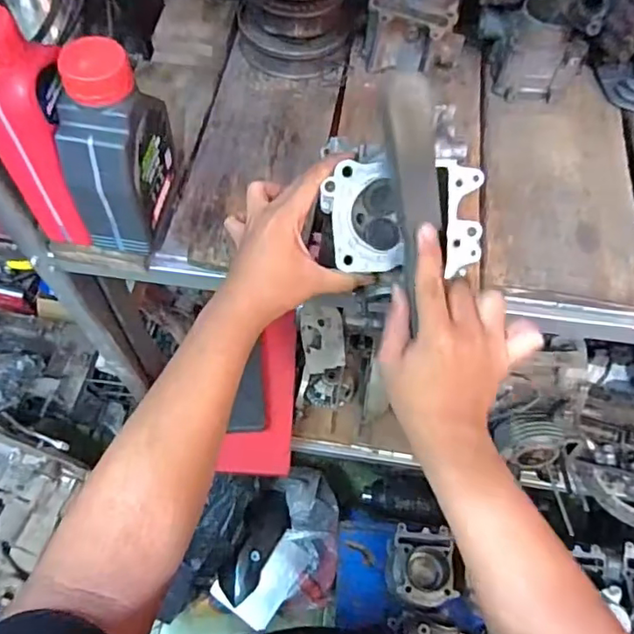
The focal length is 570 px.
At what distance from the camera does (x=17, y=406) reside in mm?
1390

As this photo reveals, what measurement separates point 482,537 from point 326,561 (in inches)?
37.85

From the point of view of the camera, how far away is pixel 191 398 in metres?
0.430

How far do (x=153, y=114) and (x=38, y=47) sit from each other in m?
0.111

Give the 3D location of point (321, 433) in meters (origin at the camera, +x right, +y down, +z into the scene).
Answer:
(0.008, 0.227, 1.094)

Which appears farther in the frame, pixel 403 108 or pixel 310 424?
pixel 310 424

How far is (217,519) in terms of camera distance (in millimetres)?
1204

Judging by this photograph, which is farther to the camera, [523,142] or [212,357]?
[523,142]

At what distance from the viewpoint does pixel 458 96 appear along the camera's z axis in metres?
0.715

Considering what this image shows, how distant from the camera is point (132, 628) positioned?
1.206 ft

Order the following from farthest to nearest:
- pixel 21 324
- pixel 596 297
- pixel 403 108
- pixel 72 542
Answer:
pixel 21 324 → pixel 596 297 → pixel 403 108 → pixel 72 542

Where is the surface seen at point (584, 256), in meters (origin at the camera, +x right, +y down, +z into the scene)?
(0.274, -0.061, 0.596)

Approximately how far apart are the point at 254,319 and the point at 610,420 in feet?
3.023

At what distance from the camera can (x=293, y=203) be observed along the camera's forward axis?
48.3 centimetres

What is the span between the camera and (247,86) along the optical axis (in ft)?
2.363

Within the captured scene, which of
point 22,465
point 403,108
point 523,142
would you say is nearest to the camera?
point 403,108

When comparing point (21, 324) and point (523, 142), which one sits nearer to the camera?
point (523, 142)

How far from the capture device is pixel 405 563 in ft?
3.088

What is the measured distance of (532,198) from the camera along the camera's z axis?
2.133 feet

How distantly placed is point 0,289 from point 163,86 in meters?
1.245

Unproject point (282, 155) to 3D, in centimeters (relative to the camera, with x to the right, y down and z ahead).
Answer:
(-4.0, -18.7, 67.1)

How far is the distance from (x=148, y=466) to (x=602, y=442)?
3.052 feet

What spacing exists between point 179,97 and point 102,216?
24.2 cm
